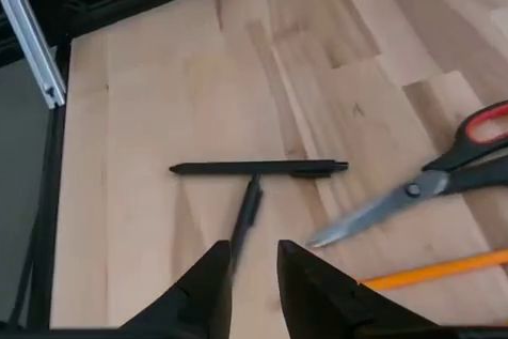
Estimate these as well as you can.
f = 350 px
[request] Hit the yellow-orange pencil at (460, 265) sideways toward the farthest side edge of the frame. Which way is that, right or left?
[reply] left
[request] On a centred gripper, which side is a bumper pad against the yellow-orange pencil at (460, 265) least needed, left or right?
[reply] left
